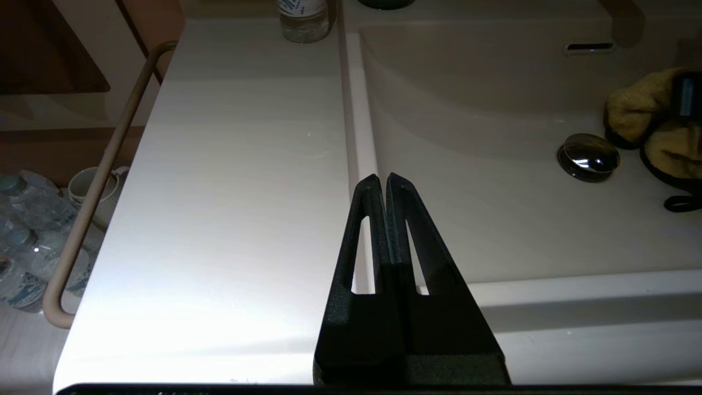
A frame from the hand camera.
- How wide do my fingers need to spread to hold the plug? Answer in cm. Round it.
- approx. 7 centimetres
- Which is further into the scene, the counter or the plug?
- the plug
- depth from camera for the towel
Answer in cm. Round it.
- approx. 47 centimetres
